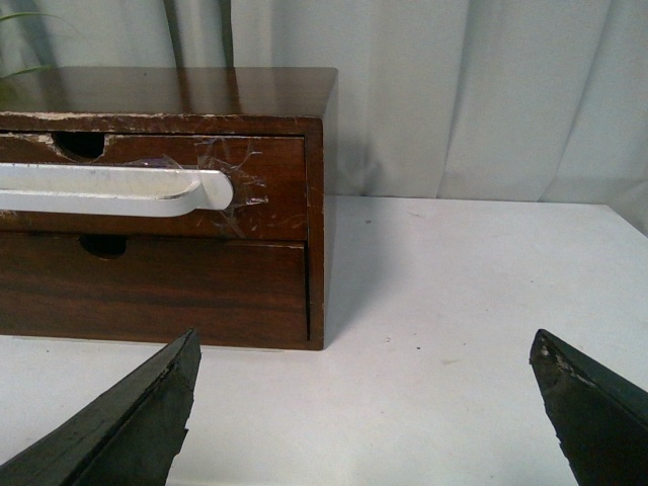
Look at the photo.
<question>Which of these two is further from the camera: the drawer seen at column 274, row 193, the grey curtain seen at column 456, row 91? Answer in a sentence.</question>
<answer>Ranking the drawer seen at column 274, row 193 and the grey curtain seen at column 456, row 91 by depth, the farther comes out as the grey curtain.</answer>
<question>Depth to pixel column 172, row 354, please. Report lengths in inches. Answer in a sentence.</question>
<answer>The depth of pixel column 172, row 354 is 3.4 inches.</answer>
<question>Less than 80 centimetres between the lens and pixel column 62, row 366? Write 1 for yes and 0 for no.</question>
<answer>1</answer>
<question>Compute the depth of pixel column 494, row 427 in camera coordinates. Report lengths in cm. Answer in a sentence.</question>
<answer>The distance from the camera to pixel column 494, row 427 is 30.8 centimetres.</answer>
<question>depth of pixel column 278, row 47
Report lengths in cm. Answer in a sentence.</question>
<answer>Measured from the camera, pixel column 278, row 47 is 54.6 centimetres away.</answer>
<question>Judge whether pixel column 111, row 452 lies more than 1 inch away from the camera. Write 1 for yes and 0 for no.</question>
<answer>1</answer>
